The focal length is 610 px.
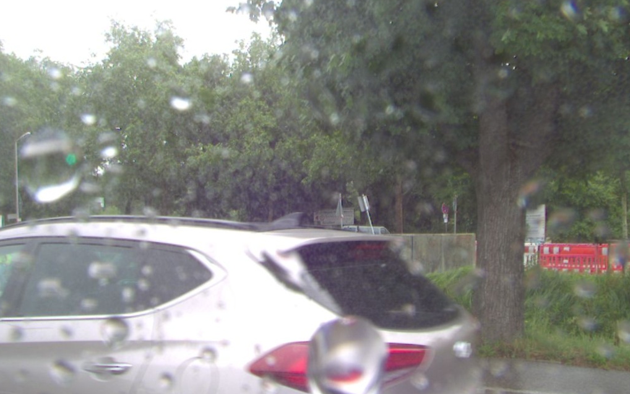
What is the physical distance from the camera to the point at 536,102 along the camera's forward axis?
759cm

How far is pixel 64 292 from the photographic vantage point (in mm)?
2902

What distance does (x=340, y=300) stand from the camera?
6.93 ft

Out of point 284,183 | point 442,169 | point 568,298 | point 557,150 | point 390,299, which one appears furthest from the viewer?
point 284,183

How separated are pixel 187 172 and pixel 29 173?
14447mm

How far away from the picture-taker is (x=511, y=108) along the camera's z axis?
8044mm

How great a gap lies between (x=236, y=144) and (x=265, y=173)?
331 centimetres

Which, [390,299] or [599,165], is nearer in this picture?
[390,299]

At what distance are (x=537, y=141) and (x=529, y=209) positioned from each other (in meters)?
0.86

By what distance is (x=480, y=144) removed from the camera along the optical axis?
770 cm

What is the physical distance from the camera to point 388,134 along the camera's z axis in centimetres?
828

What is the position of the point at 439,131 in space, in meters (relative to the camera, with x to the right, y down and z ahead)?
(1.81, -0.91, 9.22)

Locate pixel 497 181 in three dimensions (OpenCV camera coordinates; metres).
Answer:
(2.25, -0.17, 7.76)

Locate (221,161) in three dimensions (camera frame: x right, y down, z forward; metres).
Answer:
(-7.02, -2.49, 45.03)

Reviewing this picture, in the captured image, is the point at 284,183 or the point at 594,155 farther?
the point at 284,183

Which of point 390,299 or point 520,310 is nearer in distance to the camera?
point 390,299

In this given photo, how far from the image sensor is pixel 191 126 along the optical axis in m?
53.4

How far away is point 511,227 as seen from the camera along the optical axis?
25.4 feet

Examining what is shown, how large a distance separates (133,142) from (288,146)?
14.7m

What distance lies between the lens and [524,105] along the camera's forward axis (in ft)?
26.2

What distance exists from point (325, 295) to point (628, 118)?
20.4ft

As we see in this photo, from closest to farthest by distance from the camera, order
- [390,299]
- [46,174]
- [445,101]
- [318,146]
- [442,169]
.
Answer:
[390,299], [445,101], [442,169], [46,174], [318,146]

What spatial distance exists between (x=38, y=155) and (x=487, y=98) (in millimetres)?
38195
